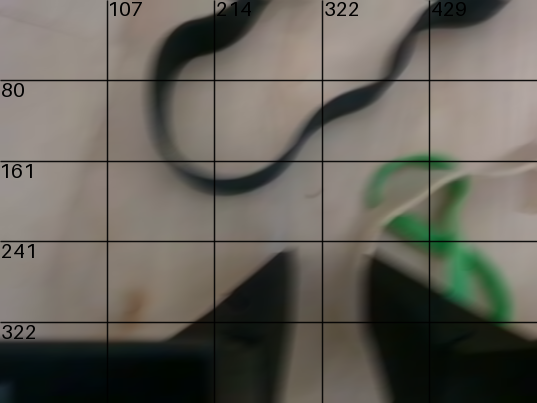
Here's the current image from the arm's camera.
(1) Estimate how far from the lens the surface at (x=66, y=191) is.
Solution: roughly 3.9 inches
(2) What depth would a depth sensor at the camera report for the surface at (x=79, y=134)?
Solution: roughly 4.0 inches
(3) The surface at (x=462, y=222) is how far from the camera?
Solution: roughly 4.2 inches
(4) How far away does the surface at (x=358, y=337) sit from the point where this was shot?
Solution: roughly 3.8 inches
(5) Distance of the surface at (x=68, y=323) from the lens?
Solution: roughly 3.7 inches
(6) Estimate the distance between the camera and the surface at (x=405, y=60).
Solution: roughly 4.3 inches
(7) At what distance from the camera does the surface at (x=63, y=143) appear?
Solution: roughly 4.0 inches
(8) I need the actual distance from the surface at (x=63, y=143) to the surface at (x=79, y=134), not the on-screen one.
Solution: roughly 0.2 inches
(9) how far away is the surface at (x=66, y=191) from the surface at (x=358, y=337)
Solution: roughly 3.5 inches
